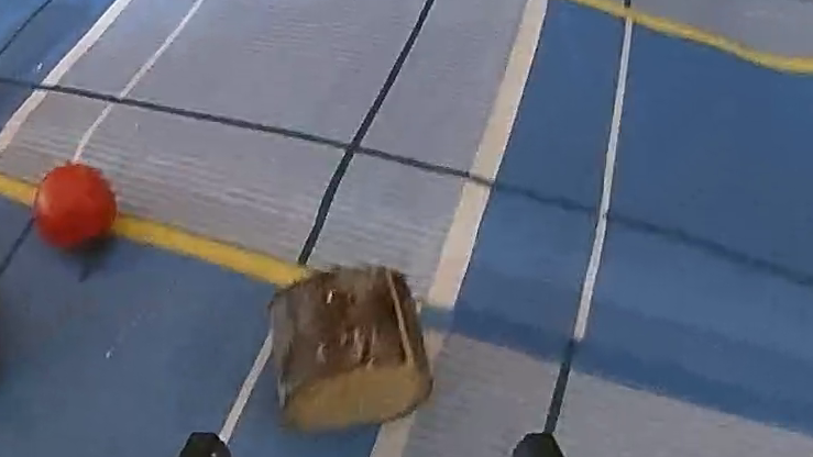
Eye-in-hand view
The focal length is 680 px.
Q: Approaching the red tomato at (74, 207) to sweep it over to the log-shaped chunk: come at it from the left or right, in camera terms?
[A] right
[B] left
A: [B]
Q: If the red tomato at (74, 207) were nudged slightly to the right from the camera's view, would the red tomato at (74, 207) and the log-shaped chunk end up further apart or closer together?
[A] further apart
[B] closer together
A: [B]
